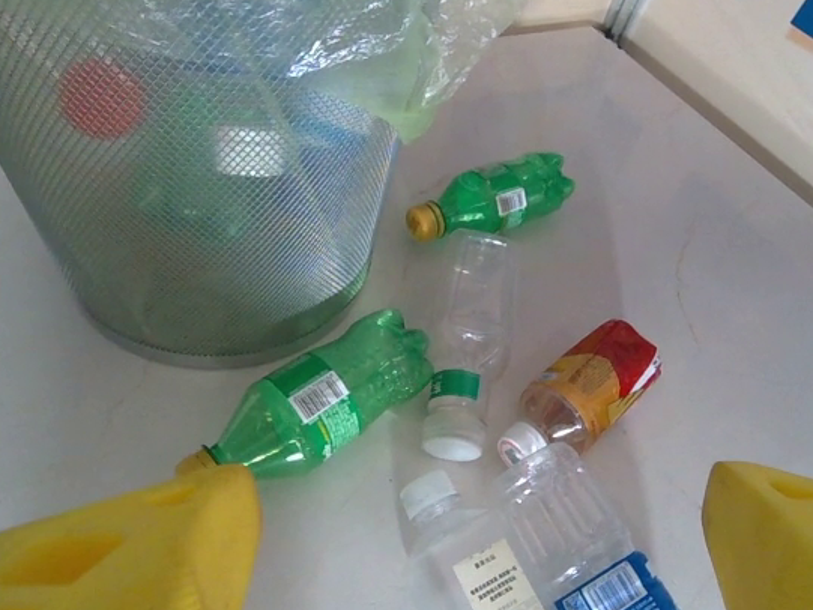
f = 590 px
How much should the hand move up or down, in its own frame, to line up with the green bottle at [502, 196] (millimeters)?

83 mm down.

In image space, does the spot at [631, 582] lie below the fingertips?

Yes.

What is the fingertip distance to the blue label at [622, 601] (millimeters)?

255 mm.

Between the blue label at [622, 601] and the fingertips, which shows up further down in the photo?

The blue label at [622, 601].

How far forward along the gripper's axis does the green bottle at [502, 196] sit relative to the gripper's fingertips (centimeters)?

40.5 cm.

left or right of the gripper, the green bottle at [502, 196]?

Right.

